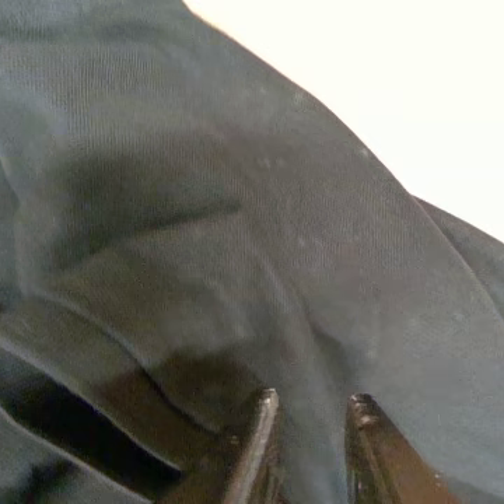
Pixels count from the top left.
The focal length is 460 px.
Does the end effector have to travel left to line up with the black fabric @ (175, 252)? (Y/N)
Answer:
Y
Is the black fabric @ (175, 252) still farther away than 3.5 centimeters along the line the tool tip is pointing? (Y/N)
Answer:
Y
